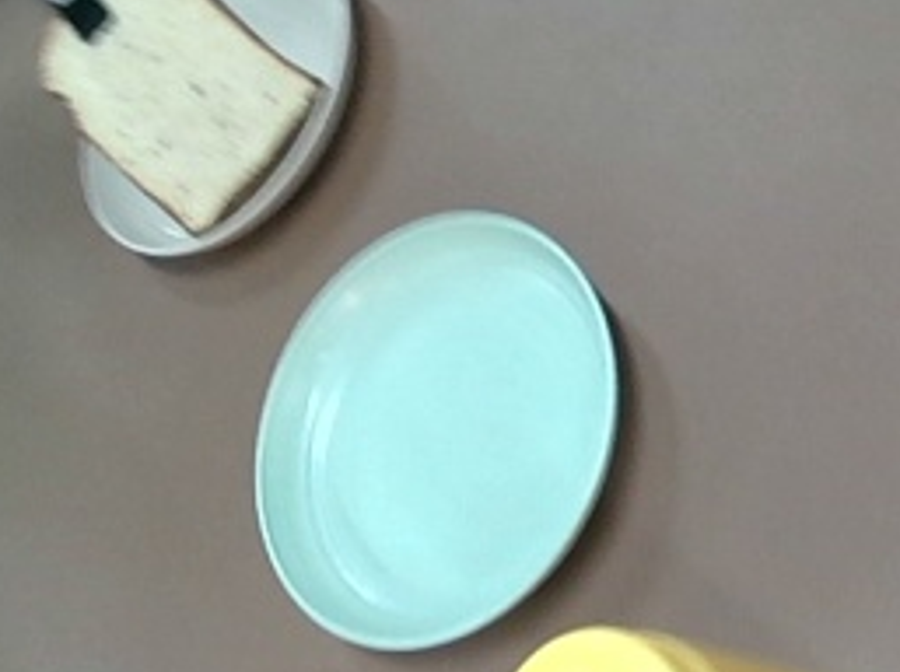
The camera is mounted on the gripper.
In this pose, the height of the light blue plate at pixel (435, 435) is twenty millimetres.
